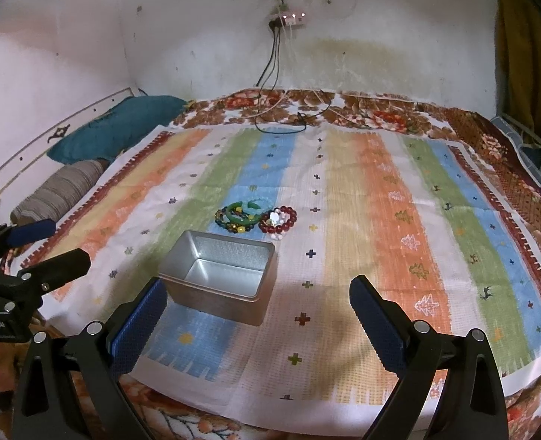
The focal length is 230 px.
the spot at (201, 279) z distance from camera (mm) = 336
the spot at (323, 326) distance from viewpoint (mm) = 264
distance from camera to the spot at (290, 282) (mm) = 326
